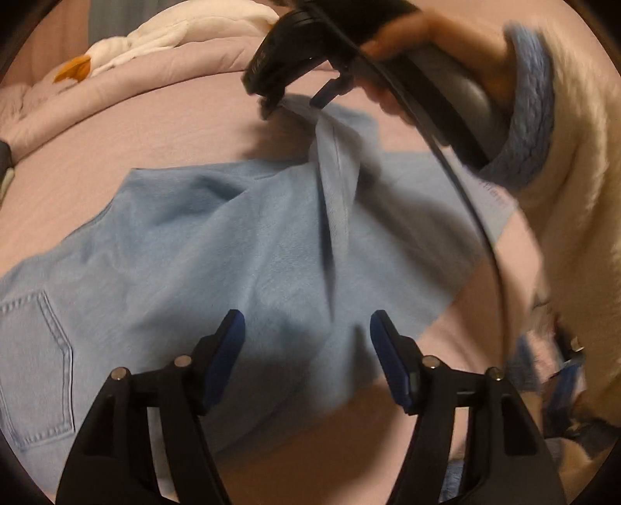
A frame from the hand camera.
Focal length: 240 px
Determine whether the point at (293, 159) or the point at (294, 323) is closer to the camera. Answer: point at (294, 323)
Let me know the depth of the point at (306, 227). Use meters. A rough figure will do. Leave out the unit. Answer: 0.15
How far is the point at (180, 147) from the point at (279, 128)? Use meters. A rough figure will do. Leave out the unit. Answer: 0.10
